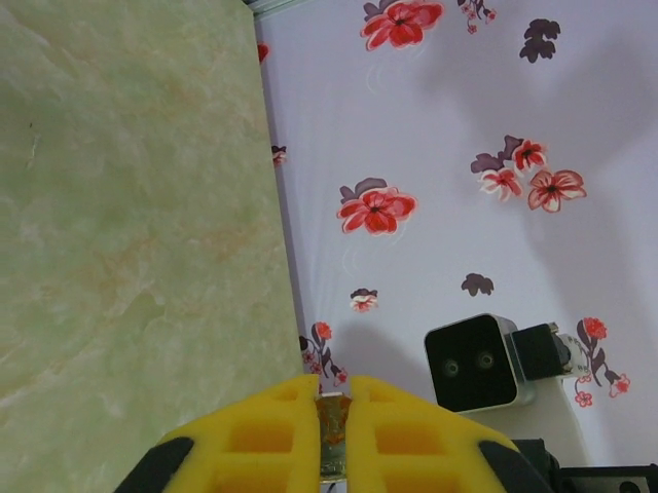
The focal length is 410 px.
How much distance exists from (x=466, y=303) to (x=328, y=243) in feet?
0.730

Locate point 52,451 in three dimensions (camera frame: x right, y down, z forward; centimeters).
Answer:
(-17.3, 12.8, 25.0)

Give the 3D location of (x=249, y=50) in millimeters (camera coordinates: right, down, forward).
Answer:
(-118, -290, 595)

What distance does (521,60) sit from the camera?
540 millimetres

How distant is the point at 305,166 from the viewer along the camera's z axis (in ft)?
2.119

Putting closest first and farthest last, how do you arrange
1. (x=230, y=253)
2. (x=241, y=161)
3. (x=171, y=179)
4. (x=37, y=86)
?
1. (x=37, y=86)
2. (x=171, y=179)
3. (x=230, y=253)
4. (x=241, y=161)

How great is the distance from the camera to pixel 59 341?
26.5 centimetres

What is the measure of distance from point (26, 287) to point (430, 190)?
1.594 feet

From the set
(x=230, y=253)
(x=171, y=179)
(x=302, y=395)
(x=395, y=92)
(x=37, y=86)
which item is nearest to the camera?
(x=302, y=395)

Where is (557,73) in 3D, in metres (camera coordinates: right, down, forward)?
(0.302, -0.228, 0.527)

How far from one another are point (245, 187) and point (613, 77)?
0.489 m

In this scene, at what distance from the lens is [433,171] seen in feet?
1.911

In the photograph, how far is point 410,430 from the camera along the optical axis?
6.7 centimetres

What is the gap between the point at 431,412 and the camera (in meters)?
0.070

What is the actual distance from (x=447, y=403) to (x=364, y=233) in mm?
431

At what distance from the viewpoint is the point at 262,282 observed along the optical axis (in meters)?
0.528

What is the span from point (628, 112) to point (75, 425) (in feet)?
2.169

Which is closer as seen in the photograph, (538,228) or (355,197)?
(538,228)

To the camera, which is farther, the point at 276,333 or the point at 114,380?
the point at 276,333

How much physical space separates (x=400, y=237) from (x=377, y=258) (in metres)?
0.046

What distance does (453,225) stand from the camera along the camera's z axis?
0.575 meters

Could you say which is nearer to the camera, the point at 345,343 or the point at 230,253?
the point at 230,253

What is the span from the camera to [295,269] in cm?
65.4
